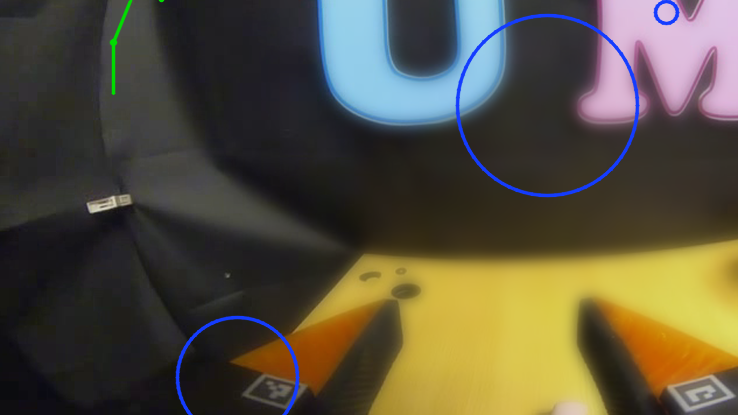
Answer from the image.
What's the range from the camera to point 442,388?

0.42 m

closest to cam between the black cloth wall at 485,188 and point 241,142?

the black cloth wall at 485,188

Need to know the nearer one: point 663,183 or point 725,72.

point 725,72

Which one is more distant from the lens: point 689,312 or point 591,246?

point 591,246

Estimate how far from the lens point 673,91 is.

0.38 m

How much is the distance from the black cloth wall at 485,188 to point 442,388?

0.35 m

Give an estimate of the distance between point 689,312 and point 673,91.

0.39 m

